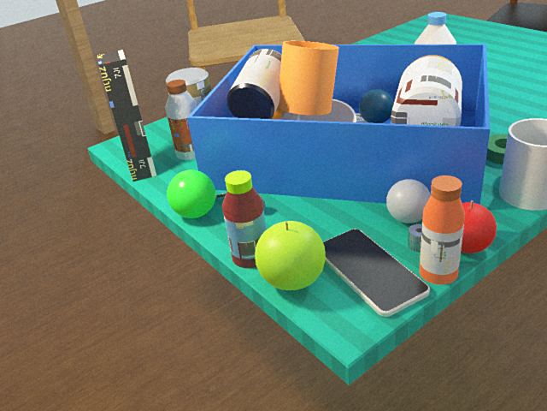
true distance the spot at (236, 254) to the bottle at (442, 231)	24.4 cm
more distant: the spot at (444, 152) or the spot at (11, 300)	the spot at (11, 300)
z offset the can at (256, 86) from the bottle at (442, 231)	20.4 cm
